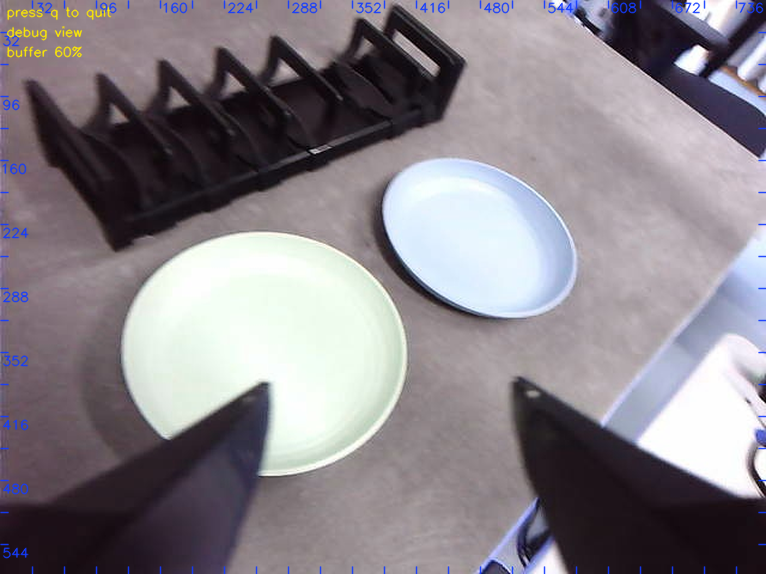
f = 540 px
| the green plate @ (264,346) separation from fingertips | 30.0 centimetres |
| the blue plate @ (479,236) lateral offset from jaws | right by 8.8 centimetres |
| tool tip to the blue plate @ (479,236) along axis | 41.9 centimetres |
